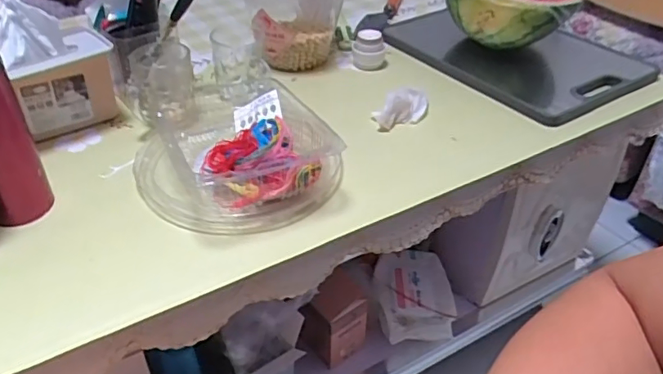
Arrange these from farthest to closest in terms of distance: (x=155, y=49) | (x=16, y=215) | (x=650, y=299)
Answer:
1. (x=155, y=49)
2. (x=16, y=215)
3. (x=650, y=299)

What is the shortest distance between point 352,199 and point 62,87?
1.262 ft

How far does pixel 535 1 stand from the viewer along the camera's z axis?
79.0cm

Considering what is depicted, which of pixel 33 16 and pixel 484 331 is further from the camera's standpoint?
pixel 484 331

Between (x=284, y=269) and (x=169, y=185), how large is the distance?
0.162 m

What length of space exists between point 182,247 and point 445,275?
549 mm

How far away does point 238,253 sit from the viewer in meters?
0.517

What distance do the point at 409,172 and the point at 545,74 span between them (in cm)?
32.6

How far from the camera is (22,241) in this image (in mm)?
521

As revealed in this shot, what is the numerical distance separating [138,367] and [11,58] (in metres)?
0.393

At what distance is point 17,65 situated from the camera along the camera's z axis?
605 millimetres

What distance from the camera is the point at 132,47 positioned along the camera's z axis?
2.172 feet

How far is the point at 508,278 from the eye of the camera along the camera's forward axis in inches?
37.21

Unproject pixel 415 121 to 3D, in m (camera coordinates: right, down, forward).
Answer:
(0.111, -0.087, 0.720)

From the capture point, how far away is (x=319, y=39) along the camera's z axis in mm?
806

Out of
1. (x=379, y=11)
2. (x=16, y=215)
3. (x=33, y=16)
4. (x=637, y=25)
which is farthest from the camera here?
(x=637, y=25)

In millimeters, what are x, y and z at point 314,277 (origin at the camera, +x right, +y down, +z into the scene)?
(-18, 93, 555)

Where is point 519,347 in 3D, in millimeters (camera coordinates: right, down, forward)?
(107, 92, 320)

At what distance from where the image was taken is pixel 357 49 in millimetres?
813

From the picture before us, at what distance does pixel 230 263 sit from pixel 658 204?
1028mm

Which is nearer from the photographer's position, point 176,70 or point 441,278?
point 176,70

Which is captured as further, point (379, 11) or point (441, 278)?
point (379, 11)

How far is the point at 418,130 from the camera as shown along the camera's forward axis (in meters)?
0.711
